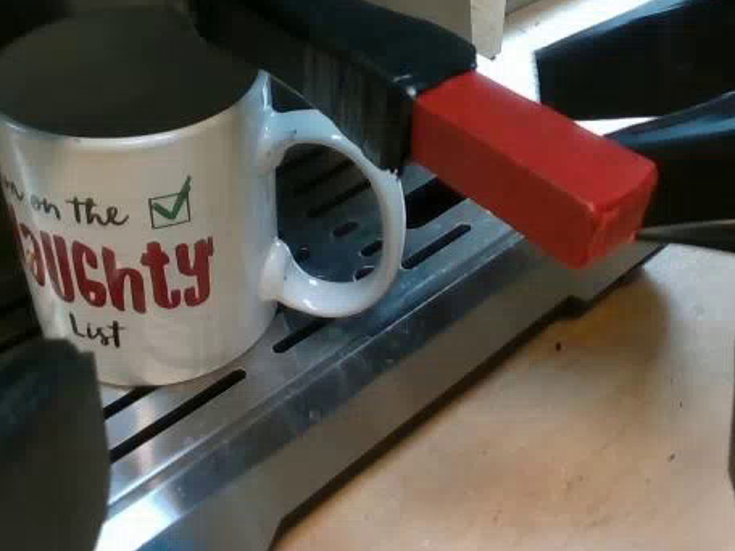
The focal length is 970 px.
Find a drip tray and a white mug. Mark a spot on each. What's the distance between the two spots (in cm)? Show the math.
Drip tray: at (223, 455), depth ≈ 29.5 cm
White mug: at (141, 142), depth ≈ 25.8 cm
Difference in the image plane ≈ 9.4 cm
Depth difference = 29.5 − 25.8 = 3.7 cm
Distance = √(difference in the image plane² + depth difference²) = √(9.4² + 3.7²) = 10.1 cm
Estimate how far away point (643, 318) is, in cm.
42.3
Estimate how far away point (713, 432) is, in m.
0.374
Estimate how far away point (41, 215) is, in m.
0.276
